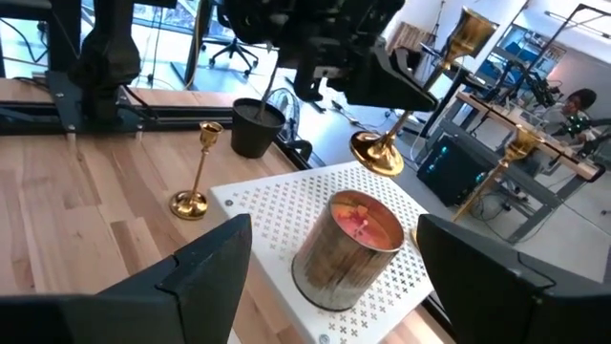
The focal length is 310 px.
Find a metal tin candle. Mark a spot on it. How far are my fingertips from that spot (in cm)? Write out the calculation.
Where the fingertips would meet: at (341, 224), depth: about 10.9 cm
Metal tin candle: at (353, 244), depth: about 24.6 cm
Ahead = object depth - fingertip depth = 24.6 - 10.9 = 13.7 cm
Right of the fingertips: about 2.3 cm
Down from the fingertips: about 3.9 cm
Total distance = sqrt(ahead^2 + right^2 + down^2) = sqrt(13.7^2 + 2.3^2 + 3.9^2) = 14.4 cm
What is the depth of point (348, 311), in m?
0.299
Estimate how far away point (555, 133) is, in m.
2.814
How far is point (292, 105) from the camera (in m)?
2.037
